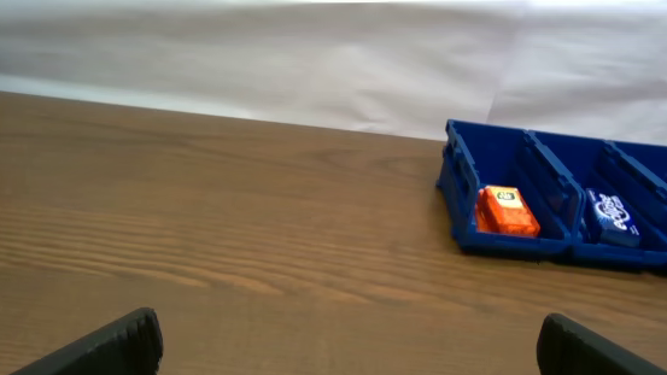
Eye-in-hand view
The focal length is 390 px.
Operator: Which is closest to the camera between pixel [393, 140] and pixel [288, 198]?
Robot: pixel [288, 198]
Operator: How far off is pixel [596, 107] from whoever took this picture?
Robot: 59.8 centimetres
Operator: What is the direct line distance between pixel [393, 140] and pixel [352, 353]?
Robot: 38.2 centimetres
Operator: How long would a straight line from pixel [23, 164] to pixel [533, 315] be?
Robot: 54.9 centimetres
Operator: Pixel [596, 107] is how far from pixel [288, 198]?
Robot: 50.5 centimetres
Operator: Estimate depth: pixel [23, 164].
Robot: 44.3 centimetres
Operator: how about pixel [352, 353], is it farther than 20 centimetres from the camera
Answer yes or no.
Robot: yes
